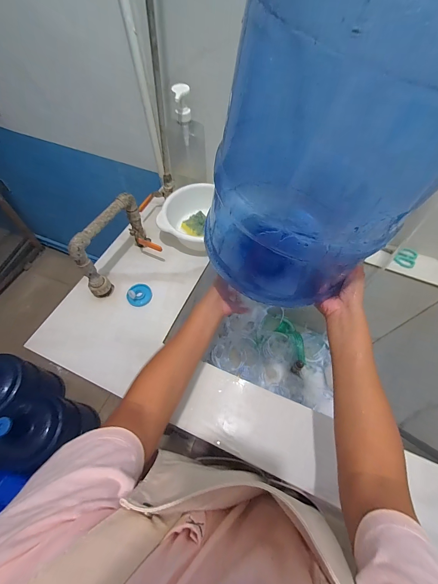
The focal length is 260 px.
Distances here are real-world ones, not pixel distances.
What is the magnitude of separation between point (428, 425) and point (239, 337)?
0.562 meters

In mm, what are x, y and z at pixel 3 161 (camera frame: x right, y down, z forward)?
(-1071, -649, 1305)

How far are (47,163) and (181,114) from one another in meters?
1.050

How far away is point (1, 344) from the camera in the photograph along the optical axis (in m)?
1.559

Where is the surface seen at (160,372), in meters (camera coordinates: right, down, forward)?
(-0.087, 0.120, 0.393)

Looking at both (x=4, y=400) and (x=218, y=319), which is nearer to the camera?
(x=218, y=319)

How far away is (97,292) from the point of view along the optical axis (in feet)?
1.983

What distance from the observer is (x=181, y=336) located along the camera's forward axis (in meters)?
0.432

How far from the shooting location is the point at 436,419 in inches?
21.55

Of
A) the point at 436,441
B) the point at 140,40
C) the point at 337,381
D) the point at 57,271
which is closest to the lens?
the point at 337,381

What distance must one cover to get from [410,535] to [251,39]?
457 millimetres

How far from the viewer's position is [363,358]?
1.209 feet

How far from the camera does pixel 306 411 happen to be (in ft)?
1.651

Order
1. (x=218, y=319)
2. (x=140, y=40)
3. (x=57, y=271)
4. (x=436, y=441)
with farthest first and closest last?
(x=57, y=271) → (x=140, y=40) → (x=436, y=441) → (x=218, y=319)

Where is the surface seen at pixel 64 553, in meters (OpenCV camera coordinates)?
(-0.101, 0.171, 0.171)

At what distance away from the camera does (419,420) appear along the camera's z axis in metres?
0.586

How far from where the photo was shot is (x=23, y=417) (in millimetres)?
975

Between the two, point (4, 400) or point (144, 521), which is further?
point (4, 400)

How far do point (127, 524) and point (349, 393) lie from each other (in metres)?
0.297

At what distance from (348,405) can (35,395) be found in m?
1.246

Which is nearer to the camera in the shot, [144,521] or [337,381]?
[144,521]

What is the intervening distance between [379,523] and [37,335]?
2.130 feet

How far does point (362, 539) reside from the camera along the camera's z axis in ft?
0.820
